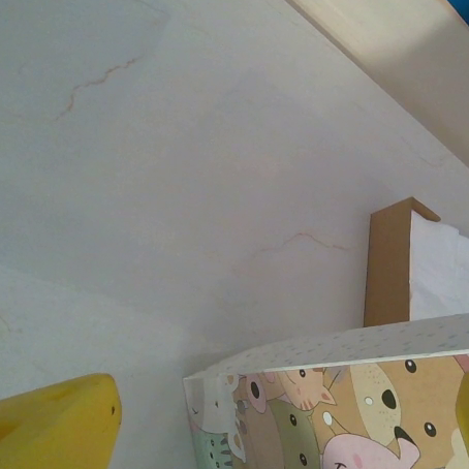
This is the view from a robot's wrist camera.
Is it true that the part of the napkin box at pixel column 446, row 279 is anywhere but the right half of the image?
no
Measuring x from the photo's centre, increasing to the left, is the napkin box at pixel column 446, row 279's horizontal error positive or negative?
negative
